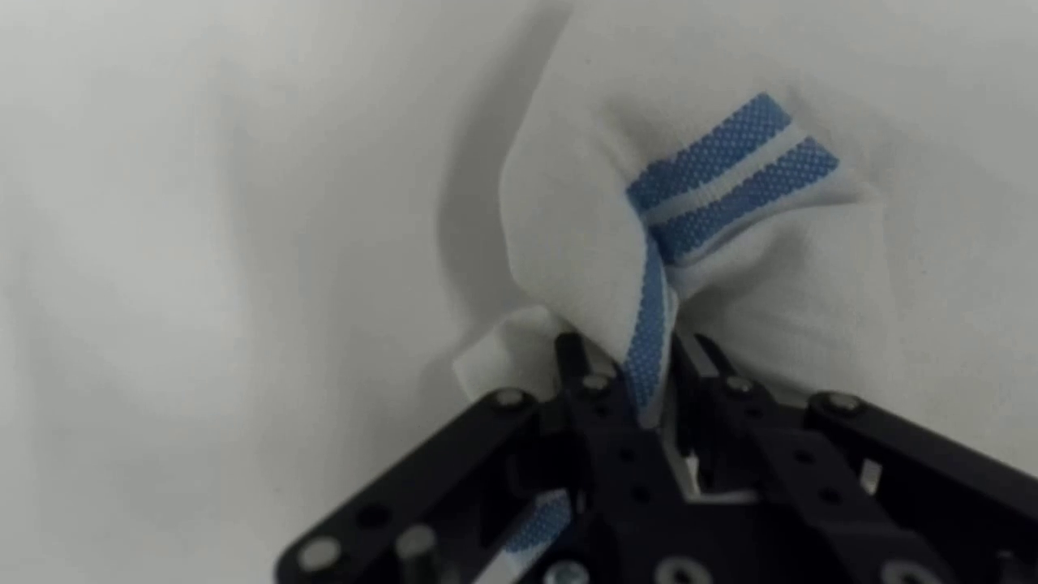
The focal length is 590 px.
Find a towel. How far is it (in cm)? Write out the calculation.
Position in the image: (693, 216)
Edge pixels: (499, 188), (884, 255)
Span in the image = √((884 − 499)² + (255 − 188)²) = 391 px
Actual span ≈ 10.5 cm
Distance = focal length × actual span ÷ span in the image = 590 × 10.5 ÷ 391 = 15.8 cm
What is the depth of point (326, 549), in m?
0.08
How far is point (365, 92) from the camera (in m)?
0.16
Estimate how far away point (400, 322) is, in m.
0.18
